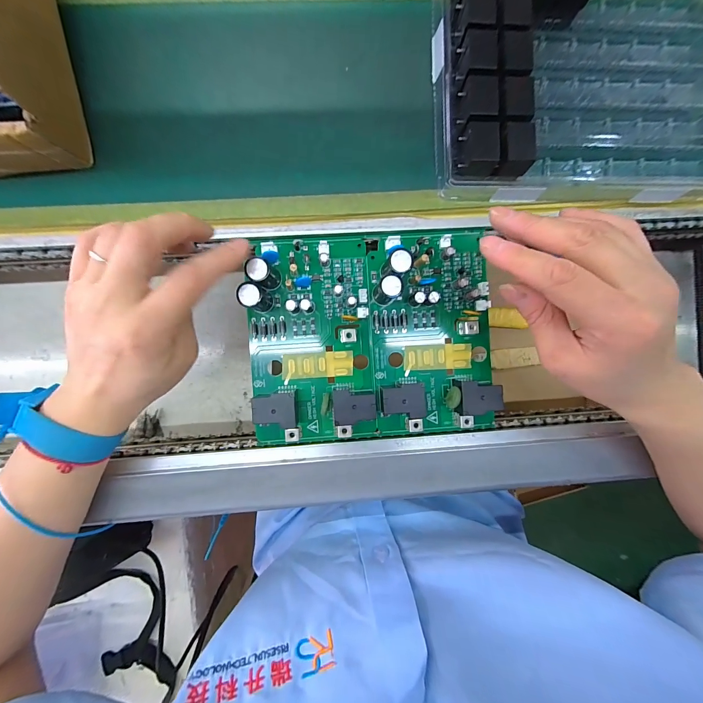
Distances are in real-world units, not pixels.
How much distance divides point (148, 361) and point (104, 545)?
1.233ft

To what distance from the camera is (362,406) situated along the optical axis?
23.4 centimetres

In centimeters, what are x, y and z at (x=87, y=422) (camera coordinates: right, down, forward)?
(-16.2, 4.4, 19.3)

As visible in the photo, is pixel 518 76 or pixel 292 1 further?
pixel 292 1

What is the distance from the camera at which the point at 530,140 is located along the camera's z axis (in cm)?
21.2

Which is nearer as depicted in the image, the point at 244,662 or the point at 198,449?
the point at 244,662

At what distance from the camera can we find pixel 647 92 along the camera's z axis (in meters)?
0.249

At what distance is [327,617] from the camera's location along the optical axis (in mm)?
204

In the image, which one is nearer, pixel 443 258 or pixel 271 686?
pixel 271 686

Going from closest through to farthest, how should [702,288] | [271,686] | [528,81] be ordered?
[271,686] < [528,81] < [702,288]

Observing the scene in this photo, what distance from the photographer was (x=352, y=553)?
0.237m

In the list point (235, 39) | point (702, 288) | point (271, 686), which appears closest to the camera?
point (271, 686)

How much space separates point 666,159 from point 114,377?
42.0 centimetres

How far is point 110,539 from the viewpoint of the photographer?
39.4 cm

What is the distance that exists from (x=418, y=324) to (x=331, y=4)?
0.255m

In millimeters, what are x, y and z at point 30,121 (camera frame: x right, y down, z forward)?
(-185, -133, 181)

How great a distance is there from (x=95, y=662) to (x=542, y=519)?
130.5 cm

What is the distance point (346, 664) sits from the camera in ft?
0.605

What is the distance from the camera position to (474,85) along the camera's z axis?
8.51 inches

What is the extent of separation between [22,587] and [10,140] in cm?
28.1

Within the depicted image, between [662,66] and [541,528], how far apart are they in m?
1.351

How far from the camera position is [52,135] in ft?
0.642

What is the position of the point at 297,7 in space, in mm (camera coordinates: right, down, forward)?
(-41, -262, 240)
